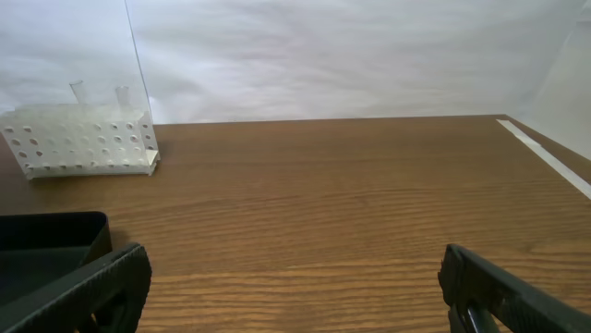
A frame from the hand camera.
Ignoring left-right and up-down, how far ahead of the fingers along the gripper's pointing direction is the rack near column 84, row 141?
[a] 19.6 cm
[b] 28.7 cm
b

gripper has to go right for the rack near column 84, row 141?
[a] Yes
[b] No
b

